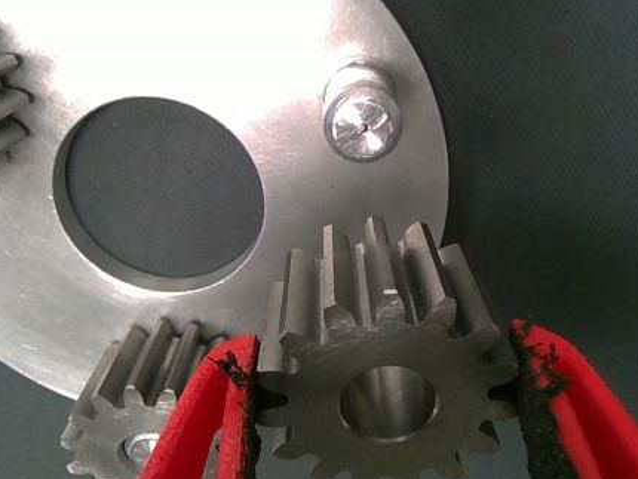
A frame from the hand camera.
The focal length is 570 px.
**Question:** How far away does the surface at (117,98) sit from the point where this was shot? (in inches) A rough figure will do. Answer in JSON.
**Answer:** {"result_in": 5}

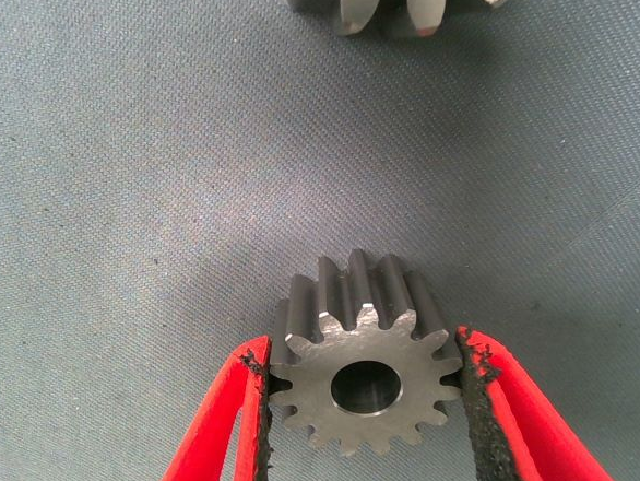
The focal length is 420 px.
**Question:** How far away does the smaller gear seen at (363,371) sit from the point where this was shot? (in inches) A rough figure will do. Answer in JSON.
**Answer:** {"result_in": 4}

